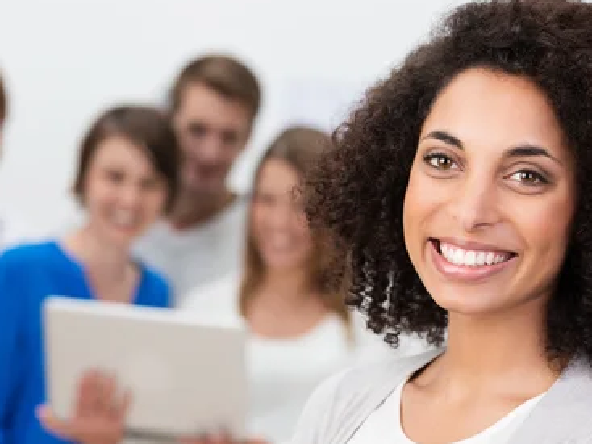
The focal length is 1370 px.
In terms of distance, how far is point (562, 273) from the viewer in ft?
4.51

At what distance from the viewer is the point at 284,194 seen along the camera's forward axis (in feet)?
8.61

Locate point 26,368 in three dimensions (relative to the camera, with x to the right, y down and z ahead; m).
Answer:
(-0.51, 0.28, 2.58)

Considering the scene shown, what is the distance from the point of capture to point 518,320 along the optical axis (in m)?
1.35

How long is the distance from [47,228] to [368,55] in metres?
1.00

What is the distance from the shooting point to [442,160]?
52.5 inches

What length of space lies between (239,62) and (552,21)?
1.75 m

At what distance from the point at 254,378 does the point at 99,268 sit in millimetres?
368

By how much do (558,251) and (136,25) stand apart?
2.55 meters

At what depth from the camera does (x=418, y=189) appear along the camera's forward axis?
1.34 m

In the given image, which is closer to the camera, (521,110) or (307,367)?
(521,110)

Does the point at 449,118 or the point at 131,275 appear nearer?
the point at 449,118

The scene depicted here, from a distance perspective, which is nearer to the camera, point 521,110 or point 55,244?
point 521,110

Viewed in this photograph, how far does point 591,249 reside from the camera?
4.29 feet

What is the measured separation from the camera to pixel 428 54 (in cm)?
142

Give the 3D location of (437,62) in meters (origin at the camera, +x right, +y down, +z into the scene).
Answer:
(0.14, -0.16, 1.40)

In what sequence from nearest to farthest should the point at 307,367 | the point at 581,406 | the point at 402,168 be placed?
the point at 581,406
the point at 402,168
the point at 307,367

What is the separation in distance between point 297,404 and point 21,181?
4.78 ft

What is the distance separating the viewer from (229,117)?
295 centimetres

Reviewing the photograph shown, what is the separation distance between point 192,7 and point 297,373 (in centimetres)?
142

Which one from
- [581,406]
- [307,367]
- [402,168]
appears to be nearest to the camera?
[581,406]

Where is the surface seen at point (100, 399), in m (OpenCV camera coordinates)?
(-0.36, 0.33, 2.50)

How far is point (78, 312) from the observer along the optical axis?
7.86 ft
